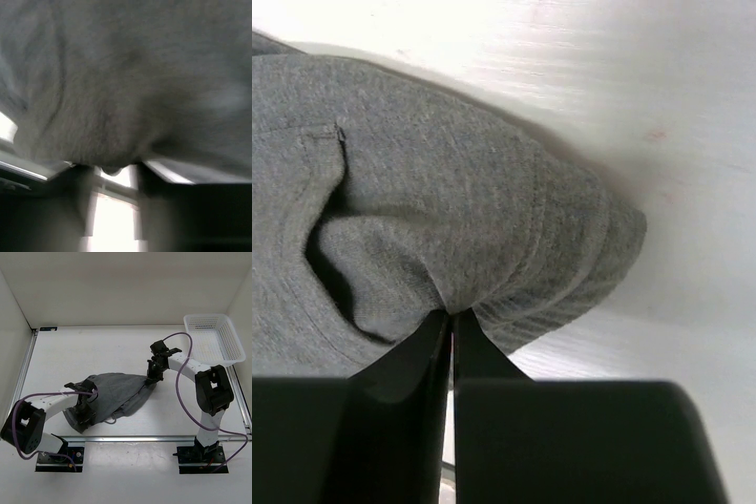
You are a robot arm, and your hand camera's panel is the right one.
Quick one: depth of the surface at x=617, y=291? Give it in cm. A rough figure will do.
approx. 17 cm
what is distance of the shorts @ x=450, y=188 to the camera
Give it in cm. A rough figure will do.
approx. 14 cm
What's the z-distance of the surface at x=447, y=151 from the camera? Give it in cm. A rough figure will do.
approx. 14 cm
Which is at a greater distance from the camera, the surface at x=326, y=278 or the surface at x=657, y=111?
the surface at x=326, y=278
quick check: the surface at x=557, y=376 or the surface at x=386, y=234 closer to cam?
the surface at x=386, y=234
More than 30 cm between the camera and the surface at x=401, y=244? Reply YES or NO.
NO
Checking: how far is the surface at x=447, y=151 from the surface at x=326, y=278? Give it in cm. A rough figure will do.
approx. 8 cm
